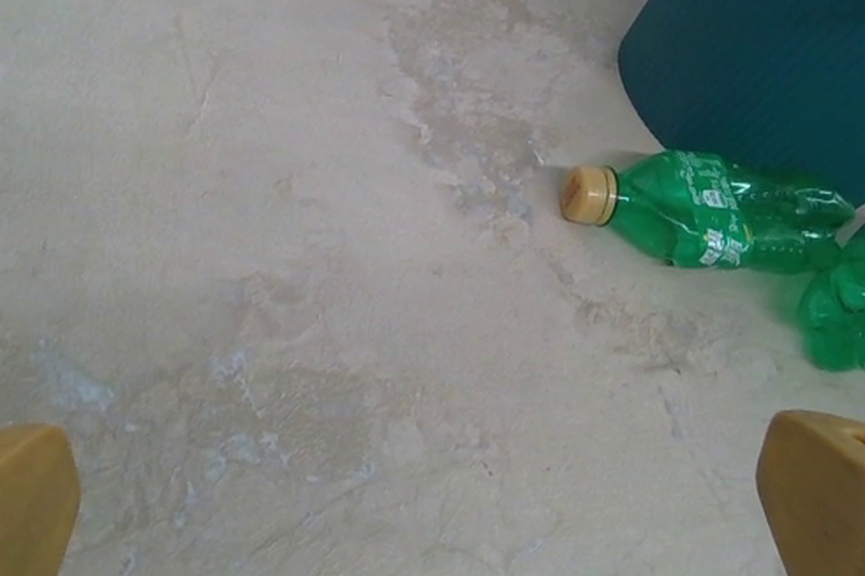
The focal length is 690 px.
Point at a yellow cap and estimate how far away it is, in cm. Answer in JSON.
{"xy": [591, 185], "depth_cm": 35.4}
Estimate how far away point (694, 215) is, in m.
0.356
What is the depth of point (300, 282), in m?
0.290
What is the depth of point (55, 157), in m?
0.284
